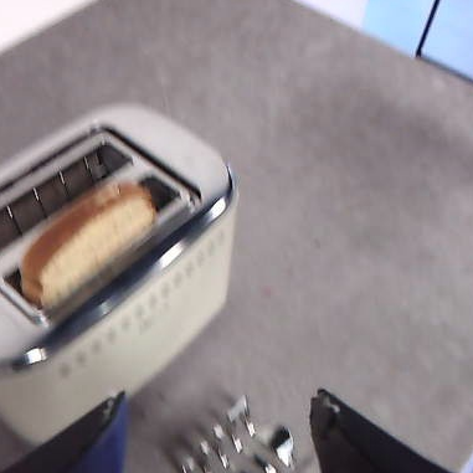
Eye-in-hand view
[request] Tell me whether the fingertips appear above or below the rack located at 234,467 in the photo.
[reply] Above
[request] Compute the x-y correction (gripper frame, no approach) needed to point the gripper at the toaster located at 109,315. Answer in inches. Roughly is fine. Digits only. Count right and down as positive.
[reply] (-3, 3)
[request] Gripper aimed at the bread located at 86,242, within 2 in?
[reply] No
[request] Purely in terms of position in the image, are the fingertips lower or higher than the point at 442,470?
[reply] Higher
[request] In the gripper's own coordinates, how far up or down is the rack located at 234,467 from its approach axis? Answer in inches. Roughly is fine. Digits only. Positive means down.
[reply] 10
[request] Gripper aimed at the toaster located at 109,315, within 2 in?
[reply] No
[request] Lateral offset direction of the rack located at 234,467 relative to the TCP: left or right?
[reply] right
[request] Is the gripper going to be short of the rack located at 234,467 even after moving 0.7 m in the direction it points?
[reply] No
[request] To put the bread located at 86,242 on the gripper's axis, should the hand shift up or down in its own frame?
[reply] down
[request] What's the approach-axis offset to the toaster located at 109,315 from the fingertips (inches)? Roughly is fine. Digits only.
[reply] 10
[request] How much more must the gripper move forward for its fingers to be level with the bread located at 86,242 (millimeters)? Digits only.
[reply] 238
